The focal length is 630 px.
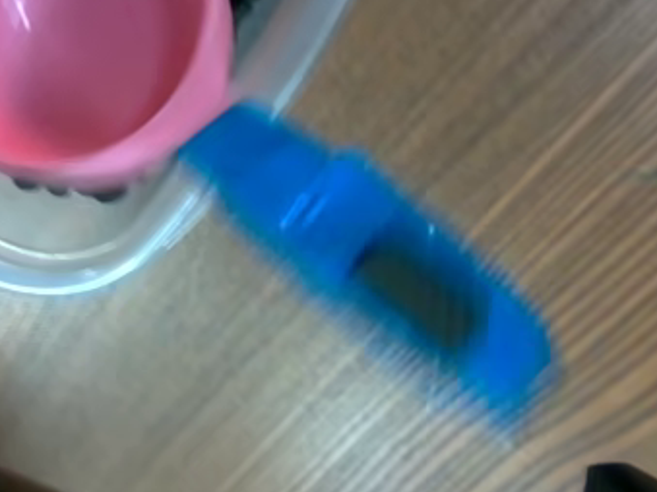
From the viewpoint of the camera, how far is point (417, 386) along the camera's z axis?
11.09 inches

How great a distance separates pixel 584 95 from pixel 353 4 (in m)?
0.09

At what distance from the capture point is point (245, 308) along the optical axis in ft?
0.84

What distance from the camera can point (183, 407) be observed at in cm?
28.1

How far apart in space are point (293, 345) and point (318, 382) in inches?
0.93

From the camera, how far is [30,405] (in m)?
0.28

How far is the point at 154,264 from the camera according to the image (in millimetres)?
245

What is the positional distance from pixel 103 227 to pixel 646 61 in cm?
20.1

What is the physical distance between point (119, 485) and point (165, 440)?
0.133 ft

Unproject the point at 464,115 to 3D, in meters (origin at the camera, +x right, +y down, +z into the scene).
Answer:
(0.047, -0.045, 0.222)

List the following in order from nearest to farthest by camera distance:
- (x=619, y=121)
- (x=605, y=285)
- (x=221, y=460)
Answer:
(x=619, y=121) < (x=605, y=285) < (x=221, y=460)

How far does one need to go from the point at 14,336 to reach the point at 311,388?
129 mm

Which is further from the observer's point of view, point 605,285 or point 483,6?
point 605,285

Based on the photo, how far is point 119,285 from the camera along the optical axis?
0.25m

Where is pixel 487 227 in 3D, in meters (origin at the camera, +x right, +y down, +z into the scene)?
(0.060, -0.007, 0.244)

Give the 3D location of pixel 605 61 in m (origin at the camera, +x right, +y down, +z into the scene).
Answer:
(0.092, -0.062, 0.216)

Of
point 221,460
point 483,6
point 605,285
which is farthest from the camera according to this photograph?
point 221,460

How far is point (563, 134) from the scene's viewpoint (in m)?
0.23

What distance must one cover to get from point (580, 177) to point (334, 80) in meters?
0.10

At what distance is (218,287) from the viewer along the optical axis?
0.25m

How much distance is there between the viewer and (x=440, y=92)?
0.22m

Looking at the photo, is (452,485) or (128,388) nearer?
(128,388)

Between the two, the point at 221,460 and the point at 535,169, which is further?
the point at 221,460
